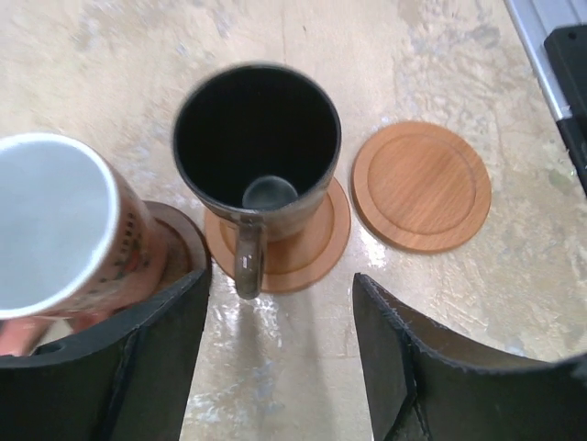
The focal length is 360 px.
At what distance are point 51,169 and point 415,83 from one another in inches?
9.14

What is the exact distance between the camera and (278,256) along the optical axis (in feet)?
0.699

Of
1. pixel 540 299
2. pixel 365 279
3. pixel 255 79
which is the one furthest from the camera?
pixel 540 299

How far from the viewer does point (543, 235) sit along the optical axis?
0.226m

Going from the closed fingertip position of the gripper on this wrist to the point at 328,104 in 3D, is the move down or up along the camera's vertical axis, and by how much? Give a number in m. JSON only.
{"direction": "up", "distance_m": 0.073}

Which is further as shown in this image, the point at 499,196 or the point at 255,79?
the point at 499,196

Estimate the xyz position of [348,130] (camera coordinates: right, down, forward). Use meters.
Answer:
(0.034, -0.064, 0.247)

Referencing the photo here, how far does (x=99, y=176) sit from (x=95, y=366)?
9.9 cm

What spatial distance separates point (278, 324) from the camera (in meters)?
0.208

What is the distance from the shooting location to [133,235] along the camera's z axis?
14.0 centimetres

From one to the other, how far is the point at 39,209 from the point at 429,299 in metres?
0.210

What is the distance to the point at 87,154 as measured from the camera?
0.135m

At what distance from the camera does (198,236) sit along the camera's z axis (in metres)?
0.216

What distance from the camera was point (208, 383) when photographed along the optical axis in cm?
19.9

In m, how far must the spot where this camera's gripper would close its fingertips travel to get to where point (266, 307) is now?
0.069

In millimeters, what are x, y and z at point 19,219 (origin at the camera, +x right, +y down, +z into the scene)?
(-121, -2, 153)

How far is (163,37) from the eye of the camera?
0.879 ft

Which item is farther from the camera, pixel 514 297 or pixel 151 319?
pixel 514 297

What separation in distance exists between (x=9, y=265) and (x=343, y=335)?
164 mm

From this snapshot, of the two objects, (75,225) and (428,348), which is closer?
(428,348)

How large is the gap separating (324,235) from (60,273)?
139 mm

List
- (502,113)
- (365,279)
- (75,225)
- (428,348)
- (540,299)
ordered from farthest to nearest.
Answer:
(502,113)
(540,299)
(75,225)
(365,279)
(428,348)

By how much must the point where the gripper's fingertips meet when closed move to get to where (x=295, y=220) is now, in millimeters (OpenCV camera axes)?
(7, -26, 6)

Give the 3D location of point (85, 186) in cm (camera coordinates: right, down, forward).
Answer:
(-9.8, -1.7, 16.2)

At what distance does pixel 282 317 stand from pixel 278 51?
0.627 ft

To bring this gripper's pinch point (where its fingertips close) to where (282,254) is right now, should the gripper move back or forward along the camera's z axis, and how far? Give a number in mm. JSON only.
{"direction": "forward", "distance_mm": 65}

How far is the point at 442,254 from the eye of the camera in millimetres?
222
